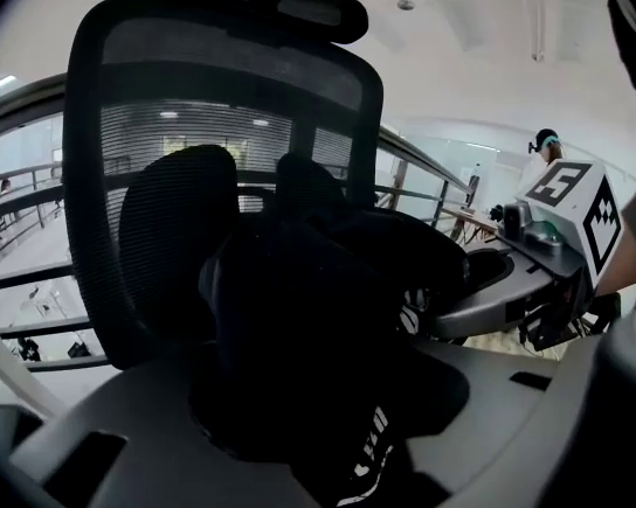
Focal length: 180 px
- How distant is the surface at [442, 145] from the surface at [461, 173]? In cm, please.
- It comes to 84 centimeters.
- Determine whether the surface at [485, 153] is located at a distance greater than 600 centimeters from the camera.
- no
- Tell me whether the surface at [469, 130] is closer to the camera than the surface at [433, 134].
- yes
